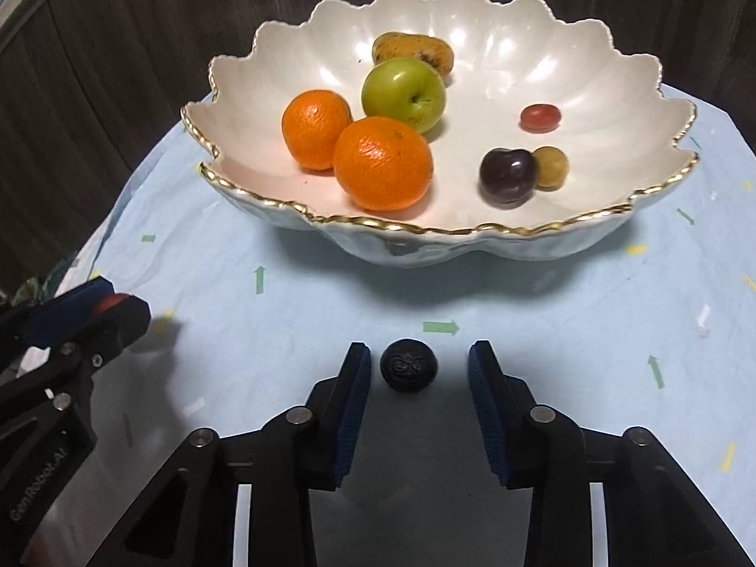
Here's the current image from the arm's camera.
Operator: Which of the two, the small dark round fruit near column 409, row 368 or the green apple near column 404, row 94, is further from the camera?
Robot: green apple
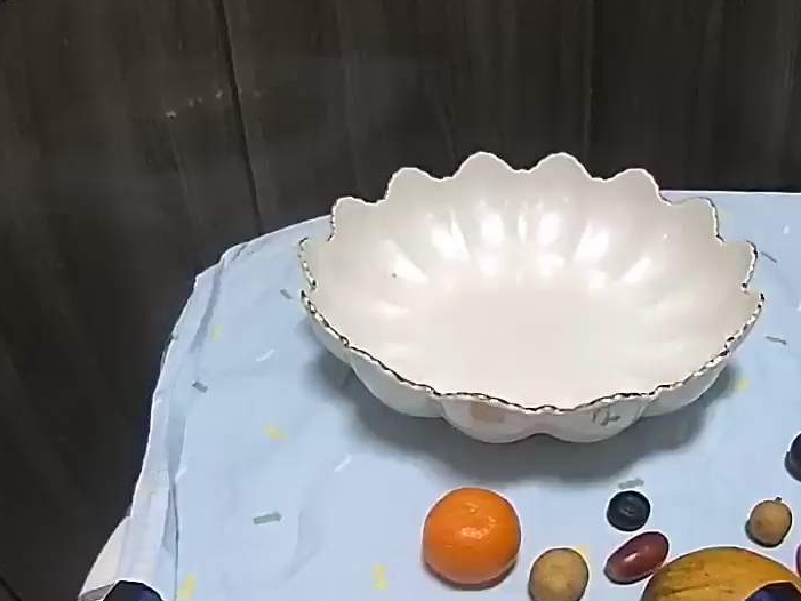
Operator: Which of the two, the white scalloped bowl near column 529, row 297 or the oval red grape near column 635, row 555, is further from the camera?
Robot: white scalloped bowl
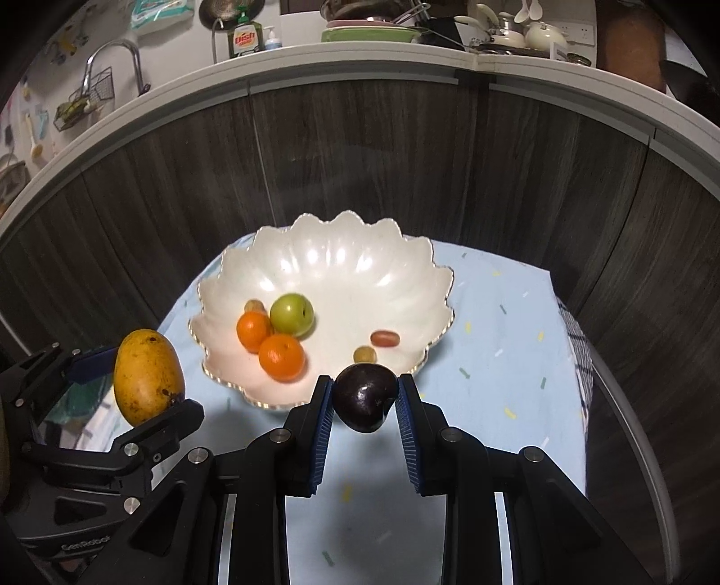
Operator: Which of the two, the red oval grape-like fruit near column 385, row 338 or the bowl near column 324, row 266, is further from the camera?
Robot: bowl
